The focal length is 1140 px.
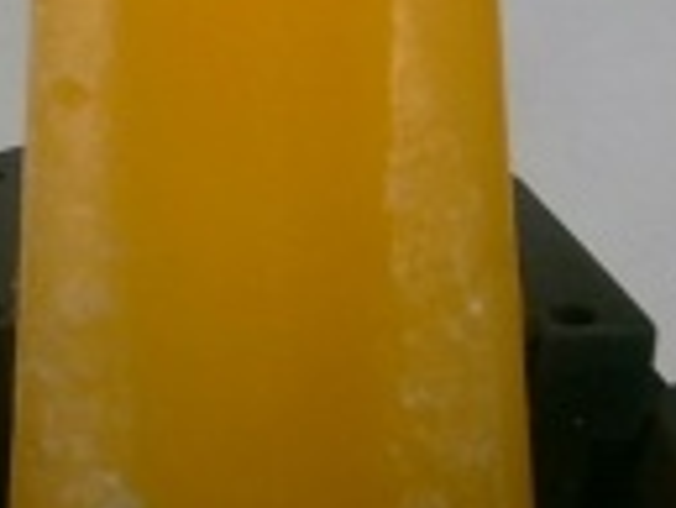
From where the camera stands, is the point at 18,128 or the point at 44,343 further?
the point at 18,128

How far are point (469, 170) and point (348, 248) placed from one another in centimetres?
1.0

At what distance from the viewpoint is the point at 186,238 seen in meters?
0.075

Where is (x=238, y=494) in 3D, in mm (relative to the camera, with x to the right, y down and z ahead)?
(-6, 15, 71)

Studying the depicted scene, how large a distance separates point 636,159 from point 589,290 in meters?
0.139

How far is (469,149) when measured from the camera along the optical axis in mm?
80

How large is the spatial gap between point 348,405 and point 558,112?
15.8cm

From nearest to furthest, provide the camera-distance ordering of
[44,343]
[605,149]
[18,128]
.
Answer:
[44,343]
[18,128]
[605,149]

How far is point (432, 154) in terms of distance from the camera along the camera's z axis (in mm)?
79

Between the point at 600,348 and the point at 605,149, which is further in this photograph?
the point at 605,149

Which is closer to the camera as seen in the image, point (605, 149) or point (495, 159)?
point (495, 159)

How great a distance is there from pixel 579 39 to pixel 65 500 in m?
0.180

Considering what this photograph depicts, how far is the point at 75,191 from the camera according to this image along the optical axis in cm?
7.5

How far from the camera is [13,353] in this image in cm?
8.1

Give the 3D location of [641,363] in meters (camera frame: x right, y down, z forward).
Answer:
(0.021, 0.008, 0.086)

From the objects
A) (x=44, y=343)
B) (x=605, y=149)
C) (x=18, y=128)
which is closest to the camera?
(x=44, y=343)

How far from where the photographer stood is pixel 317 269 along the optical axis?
0.075 meters

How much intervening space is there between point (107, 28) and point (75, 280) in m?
0.018

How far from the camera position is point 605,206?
218 mm

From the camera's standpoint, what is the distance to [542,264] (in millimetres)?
94

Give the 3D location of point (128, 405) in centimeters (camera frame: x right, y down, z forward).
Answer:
(-1.4, 1.0, 7.2)

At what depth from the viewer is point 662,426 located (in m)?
0.081
